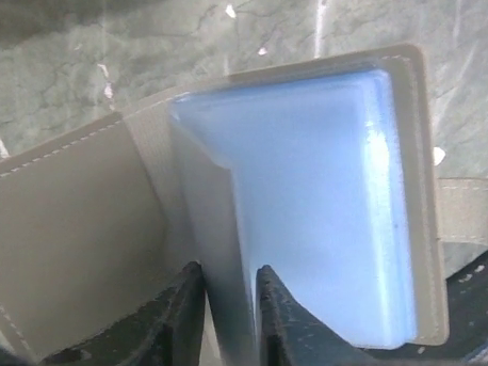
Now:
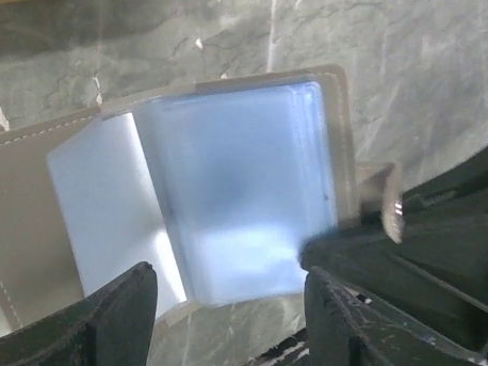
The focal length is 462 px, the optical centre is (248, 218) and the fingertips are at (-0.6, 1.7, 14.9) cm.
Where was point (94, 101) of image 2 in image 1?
[102, 94]
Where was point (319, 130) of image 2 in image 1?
[387, 135]
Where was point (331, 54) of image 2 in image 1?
[395, 15]
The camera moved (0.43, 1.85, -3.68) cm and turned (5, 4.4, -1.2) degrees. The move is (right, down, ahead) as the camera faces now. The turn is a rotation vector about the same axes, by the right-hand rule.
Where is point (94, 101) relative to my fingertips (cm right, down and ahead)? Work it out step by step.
In image 1: (102, 94)
Lens distortion: small
Corrected for the turn = (102, 94) rotated by (-5, -4.4, 1.2) degrees = (68, 130)
Disparity in y = 130 - 101 = 29 px
Pixels from centre = 130 - 218 = -88 px
Depth = (focal length * move down - pixels from centre * move ahead) / disparity = (462 * 1.85 - (-88) * (-3.68)) / 29 = (854.7 - 323.84) / 29 = 530.86 / 29 = 18.3 cm
Right of the camera = (x - centre x) * depth / focal length = (94 - 248) * 18.3 / 462 = -6.1 cm
Down from the camera = (y - centre y) * depth / focal length = (101 - 218) * 18.3 / 462 = -4.6 cm
From the fingertips = (right, down, depth) - fingertips = (-6.1, -4.6, 18.3) - (-0.6, 1.7, 14.9) = (-5.5, -6.3, 3.4) cm
Between the fingers? no
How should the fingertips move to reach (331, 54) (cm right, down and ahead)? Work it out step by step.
In image 1: (395, 15)
Lens distortion: small
Corrected for the turn = (395, 15) rotated by (-5, -4.4, 1.2) degrees = (356, 68)
Disparity in x = 356 - 331 = 25 px
Pixels from centre = 356 - 248 = 108 px
Depth = (focal length * move right - pixels from centre * move ahead) / disparity = (462 * 0.43 - 108 * (-3.68)) / 25 = (198.66 - (-397.44)) / 25 = 596.1 / 25 = 23.8 cm
Right of the camera = (x - centre x) * depth / focal length = (331 - 248) * 23.8 / 462 = 4.3 cm
Down from the camera = (y - centre y) * depth / focal length = (54 - 218) * 23.8 / 462 = -8.4 cm
From the fingertips = (right, down, depth) - fingertips = (4.3, -8.4, 23.8) - (-0.6, 1.7, 14.9) = (4.9, -10.1, 8.9) cm
Between the fingers? no
